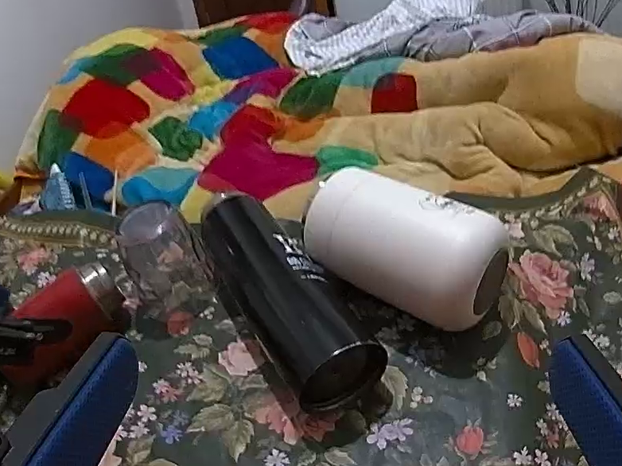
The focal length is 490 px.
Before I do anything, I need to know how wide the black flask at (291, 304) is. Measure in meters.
About 0.067 meters
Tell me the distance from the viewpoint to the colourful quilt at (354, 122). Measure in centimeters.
About 76.9 centimeters
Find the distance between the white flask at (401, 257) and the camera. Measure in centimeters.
About 31.0 centimeters
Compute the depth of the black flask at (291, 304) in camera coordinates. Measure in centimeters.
About 30.1 centimeters
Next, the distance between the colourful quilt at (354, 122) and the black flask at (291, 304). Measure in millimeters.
About 509 millimeters
